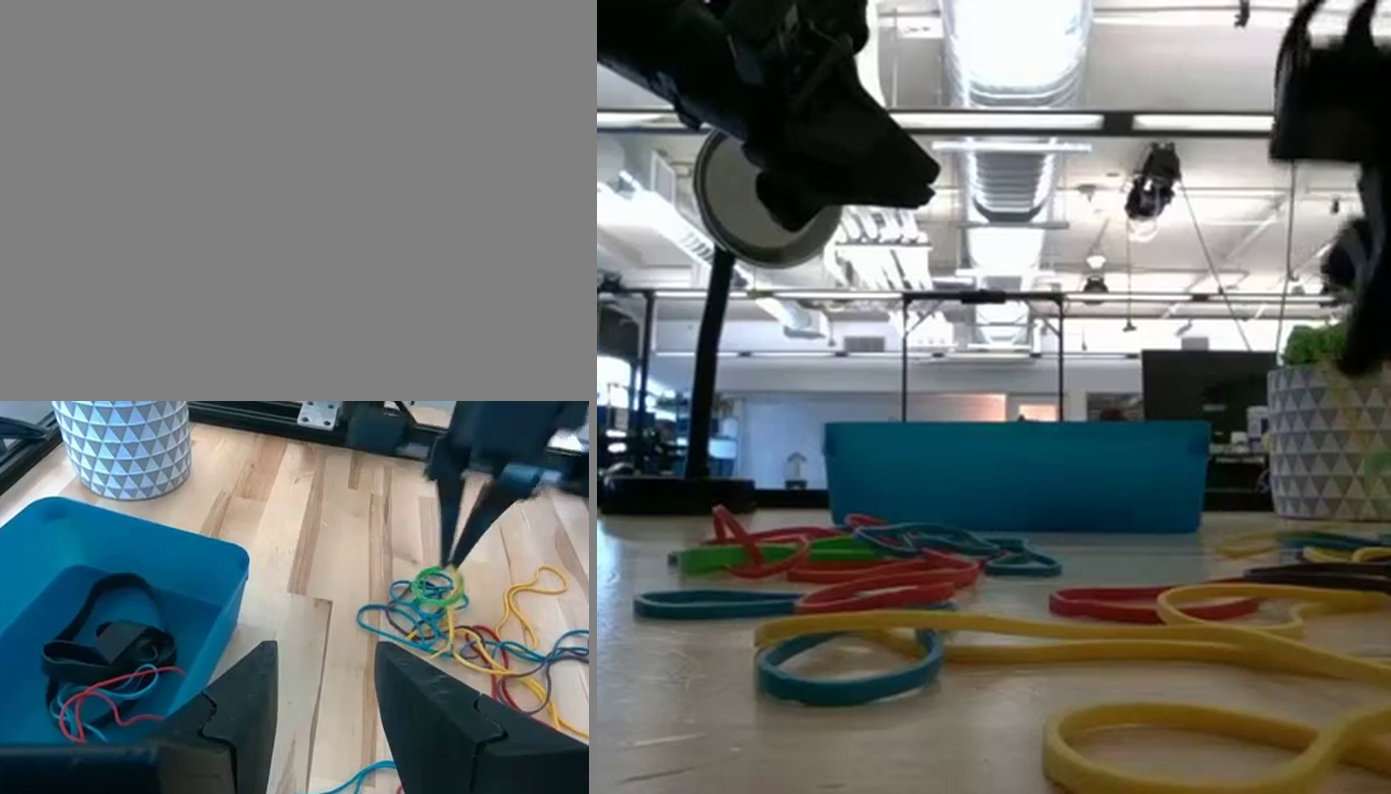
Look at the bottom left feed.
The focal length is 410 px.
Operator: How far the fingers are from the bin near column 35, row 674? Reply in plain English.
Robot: Measured at the fingertips, my distance to the bin near column 35, row 674 is 27.6 cm.
